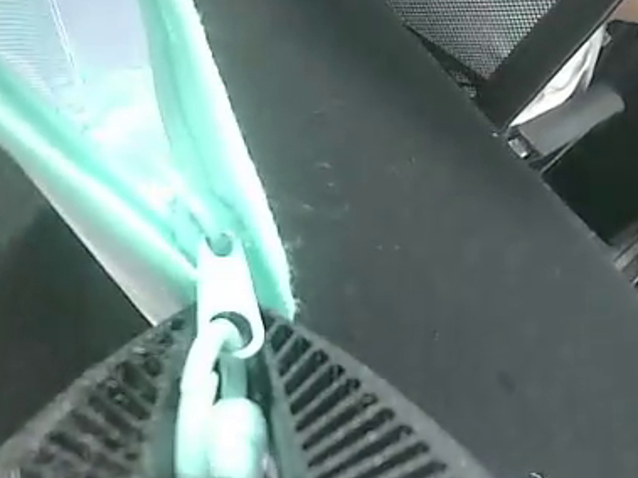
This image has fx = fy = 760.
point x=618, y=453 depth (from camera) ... 40.6 centimetres
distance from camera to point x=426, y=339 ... 38.4 centimetres
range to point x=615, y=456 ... 40.3 centimetres
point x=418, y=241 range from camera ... 42.1 centimetres
